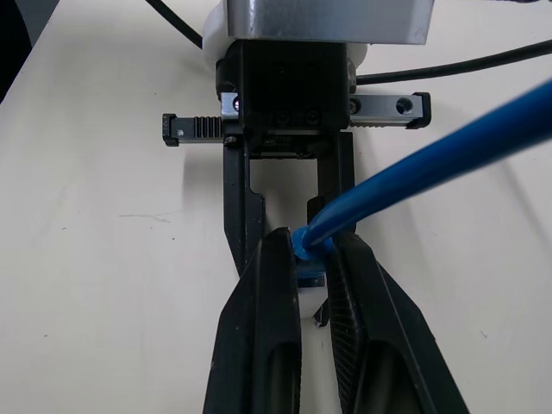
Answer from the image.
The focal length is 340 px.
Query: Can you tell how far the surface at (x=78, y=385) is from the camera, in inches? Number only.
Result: 5.2
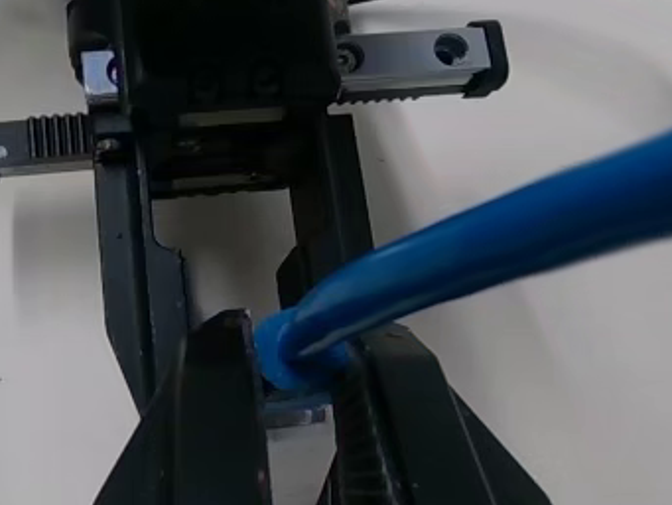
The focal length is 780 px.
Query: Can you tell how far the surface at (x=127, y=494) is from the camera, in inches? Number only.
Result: 2.6
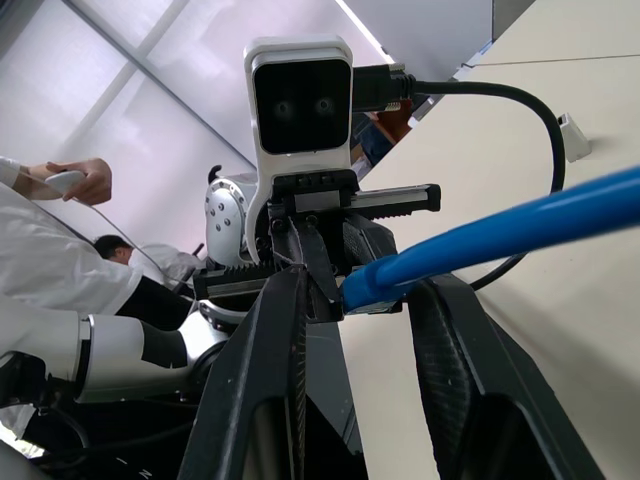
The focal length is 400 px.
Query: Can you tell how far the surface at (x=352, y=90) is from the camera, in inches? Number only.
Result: 6.7
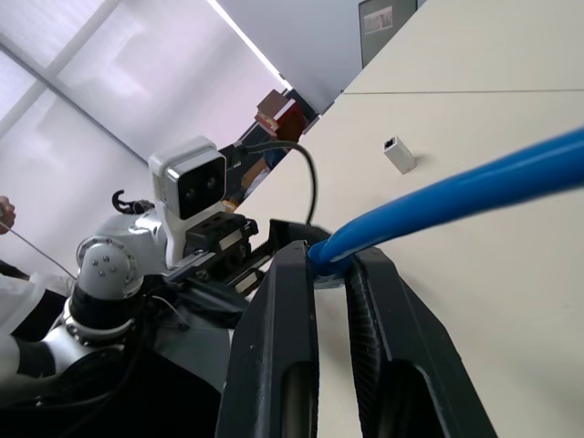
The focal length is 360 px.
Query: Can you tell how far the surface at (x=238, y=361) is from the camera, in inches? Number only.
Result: 2.4
